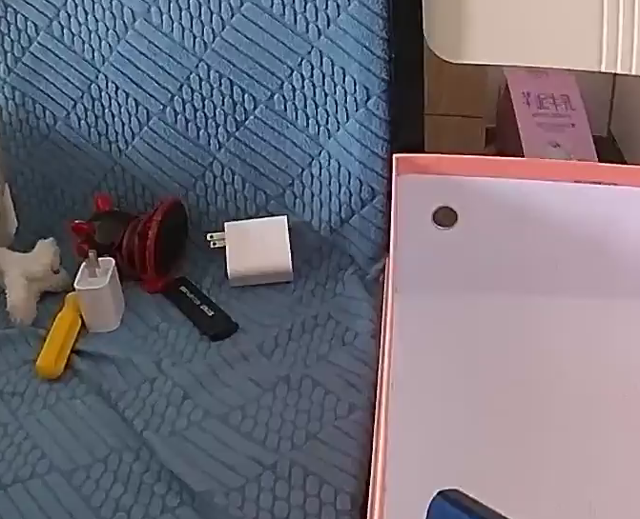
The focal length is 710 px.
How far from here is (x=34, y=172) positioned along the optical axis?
0.610 metres

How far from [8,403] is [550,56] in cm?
46.1

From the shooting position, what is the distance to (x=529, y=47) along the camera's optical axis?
1.553 feet

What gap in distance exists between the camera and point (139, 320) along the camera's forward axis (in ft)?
1.765

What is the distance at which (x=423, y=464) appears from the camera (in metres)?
0.417

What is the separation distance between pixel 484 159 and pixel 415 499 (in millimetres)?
239

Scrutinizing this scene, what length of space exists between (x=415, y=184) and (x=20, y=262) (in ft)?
1.080

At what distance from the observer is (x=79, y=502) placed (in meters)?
0.383

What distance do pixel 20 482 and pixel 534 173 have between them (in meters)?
0.406

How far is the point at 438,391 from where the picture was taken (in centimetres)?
46.6

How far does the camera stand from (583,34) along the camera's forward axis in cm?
46.4

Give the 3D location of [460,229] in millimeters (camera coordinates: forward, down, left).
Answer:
(519, -23, -105)

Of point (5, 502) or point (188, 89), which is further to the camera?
point (188, 89)

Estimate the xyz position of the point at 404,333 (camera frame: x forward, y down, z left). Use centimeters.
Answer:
(51.2, 5.3, -6.2)

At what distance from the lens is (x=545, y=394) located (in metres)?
0.459

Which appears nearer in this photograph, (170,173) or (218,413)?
(218,413)

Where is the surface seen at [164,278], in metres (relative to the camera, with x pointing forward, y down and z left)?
(0.557, 0.015, 0.124)

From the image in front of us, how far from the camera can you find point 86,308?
511mm

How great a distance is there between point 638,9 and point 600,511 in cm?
33.7

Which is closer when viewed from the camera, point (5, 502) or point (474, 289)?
point (5, 502)

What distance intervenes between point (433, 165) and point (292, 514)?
26.0 cm
